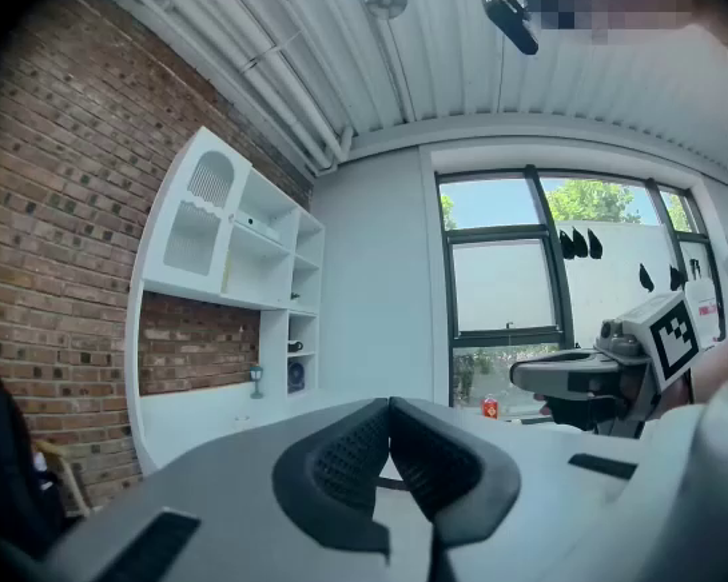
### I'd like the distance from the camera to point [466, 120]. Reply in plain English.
The camera sees point [466, 120] at a depth of 1.30 metres.

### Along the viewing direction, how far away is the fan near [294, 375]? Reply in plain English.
The depth of the fan near [294, 375] is 1.20 metres.

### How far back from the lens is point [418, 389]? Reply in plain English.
The photo places point [418, 389] at a depth of 1.19 metres.

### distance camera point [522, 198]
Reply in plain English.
Seen from the camera, point [522, 198] lies at a depth of 1.44 metres.

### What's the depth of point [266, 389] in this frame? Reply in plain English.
The distance between the lens and point [266, 389] is 1.11 metres.

